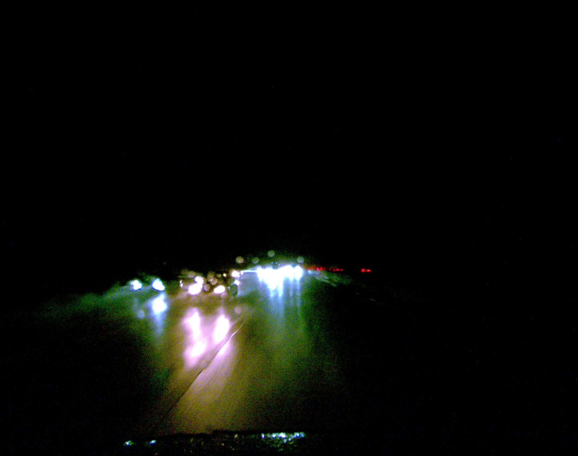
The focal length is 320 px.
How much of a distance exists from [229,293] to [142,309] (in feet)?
12.4

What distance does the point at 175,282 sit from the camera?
22694mm

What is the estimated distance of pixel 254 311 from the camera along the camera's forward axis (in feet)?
39.4

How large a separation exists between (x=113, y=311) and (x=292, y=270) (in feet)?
198

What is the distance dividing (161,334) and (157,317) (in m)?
3.23

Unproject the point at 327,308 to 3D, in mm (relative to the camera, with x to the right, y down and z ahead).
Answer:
(1402, 3053, 11834)

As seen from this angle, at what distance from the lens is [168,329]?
28.3 ft

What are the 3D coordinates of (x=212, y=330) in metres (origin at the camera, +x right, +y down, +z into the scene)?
(-2.11, 2.78, 8.40)

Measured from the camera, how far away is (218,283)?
14.3 m

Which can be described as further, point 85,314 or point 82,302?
point 82,302

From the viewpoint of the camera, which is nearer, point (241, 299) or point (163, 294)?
point (241, 299)

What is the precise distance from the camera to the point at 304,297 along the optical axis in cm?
1620

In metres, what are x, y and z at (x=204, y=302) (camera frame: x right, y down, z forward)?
(-3.84, 3.32, 13.95)

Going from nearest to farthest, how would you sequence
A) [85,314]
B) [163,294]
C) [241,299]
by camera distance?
1. [85,314]
2. [241,299]
3. [163,294]

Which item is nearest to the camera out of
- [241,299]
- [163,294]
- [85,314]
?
[85,314]

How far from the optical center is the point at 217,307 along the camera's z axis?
13.5 m

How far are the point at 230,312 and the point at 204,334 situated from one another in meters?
3.78

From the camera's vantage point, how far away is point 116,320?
34.8 ft

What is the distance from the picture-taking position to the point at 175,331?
838cm

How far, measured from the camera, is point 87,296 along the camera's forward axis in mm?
21591

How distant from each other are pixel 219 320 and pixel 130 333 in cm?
264

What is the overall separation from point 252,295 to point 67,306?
9405 millimetres
